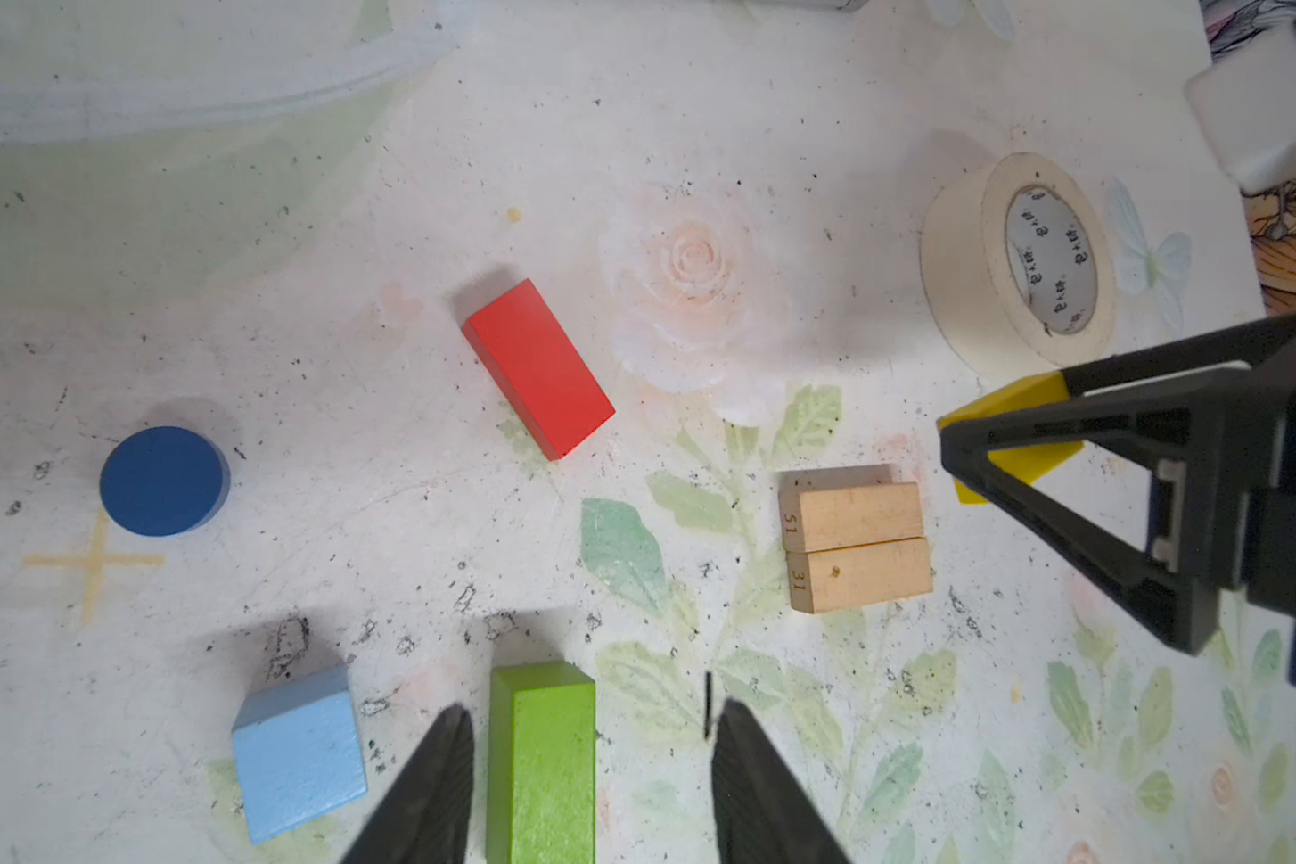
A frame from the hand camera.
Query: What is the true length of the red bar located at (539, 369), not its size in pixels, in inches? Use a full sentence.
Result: In the real world, the longest dimension of the red bar located at (539, 369) is about 2.3 in.
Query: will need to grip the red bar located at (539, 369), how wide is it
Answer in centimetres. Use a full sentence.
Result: The true width of the red bar located at (539, 369) is 3.3 cm.
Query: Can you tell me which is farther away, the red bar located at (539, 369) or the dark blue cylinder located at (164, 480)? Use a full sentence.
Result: Of the red bar located at (539, 369) and the dark blue cylinder located at (164, 480), the more remote from the camera is the red bar.
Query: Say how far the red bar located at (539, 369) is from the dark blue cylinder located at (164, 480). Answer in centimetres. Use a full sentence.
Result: The distance separating the red bar located at (539, 369) and the dark blue cylinder located at (164, 480) is roughly 12.1 cm.
